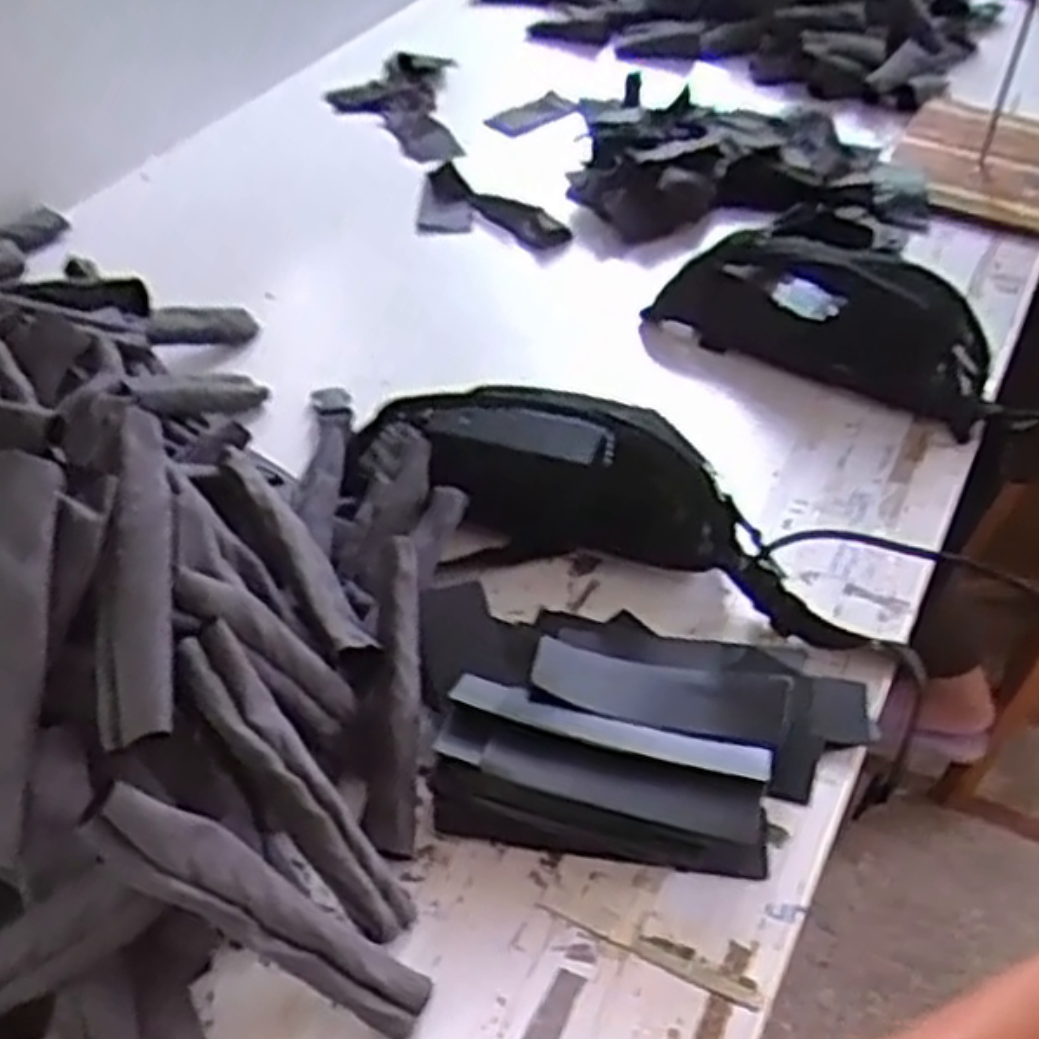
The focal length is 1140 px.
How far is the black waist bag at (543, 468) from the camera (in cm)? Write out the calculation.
Edge pixels: (348, 463), (740, 514)
Real span ≈ 28.1 cm
Span in the image = √((740 - 348)² + (514 - 463)²) = 395 px
Distance from the camera = focal length · real span / span in the image = 1140 · 28.1 / 395 = 81.1 cm
